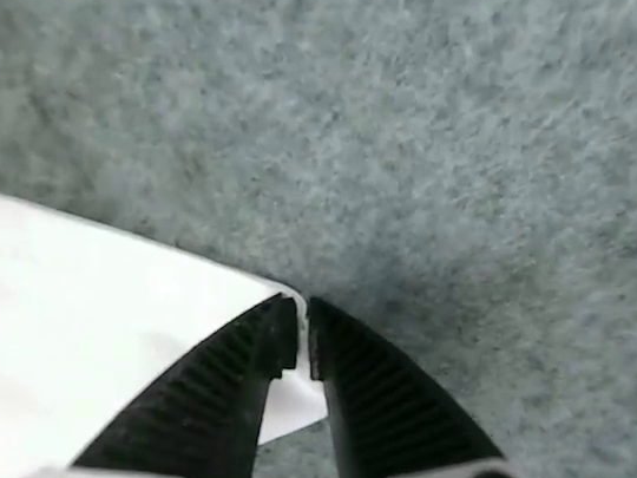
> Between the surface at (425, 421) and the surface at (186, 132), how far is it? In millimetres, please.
71 mm
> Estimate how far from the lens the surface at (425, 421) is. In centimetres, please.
9.0 cm
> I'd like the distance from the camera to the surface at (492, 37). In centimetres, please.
9.7 cm
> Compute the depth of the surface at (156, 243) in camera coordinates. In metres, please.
0.119 m
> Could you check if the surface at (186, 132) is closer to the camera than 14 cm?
yes
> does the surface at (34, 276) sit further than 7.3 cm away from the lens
yes
